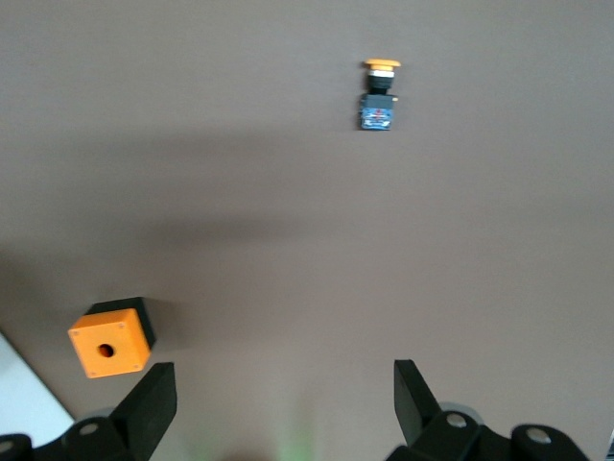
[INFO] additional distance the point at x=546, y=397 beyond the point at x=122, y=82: 0.206 metres
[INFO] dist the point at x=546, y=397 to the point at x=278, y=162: 0.604 metres
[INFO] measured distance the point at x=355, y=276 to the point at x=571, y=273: 0.327 metres
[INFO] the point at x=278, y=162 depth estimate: 0.470 metres
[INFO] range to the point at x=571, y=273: 0.551 metres
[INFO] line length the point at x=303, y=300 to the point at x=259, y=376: 0.152 metres
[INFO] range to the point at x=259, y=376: 0.582 metres
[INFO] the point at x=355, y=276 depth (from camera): 0.531 metres
